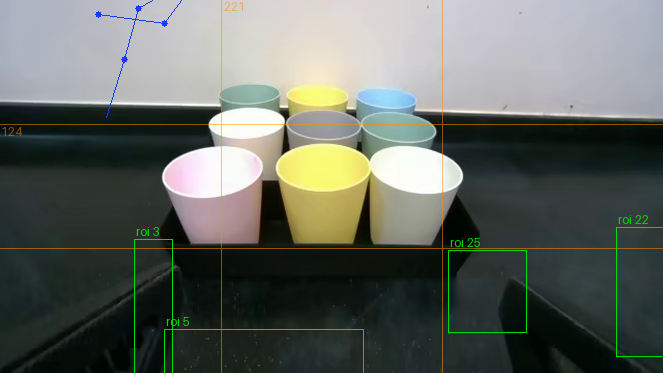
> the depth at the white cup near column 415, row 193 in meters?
0.251
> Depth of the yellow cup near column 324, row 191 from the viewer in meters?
0.246
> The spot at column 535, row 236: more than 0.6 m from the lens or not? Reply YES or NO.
NO
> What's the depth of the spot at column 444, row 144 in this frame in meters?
0.512
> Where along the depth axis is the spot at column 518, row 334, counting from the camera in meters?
0.088
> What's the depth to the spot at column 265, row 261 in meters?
0.276
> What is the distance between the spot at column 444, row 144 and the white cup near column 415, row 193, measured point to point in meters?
0.293
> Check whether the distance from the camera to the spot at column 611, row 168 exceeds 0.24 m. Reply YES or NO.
YES
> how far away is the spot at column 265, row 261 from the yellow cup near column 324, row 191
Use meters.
0.080
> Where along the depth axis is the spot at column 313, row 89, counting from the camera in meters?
0.467
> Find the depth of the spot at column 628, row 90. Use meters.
0.480
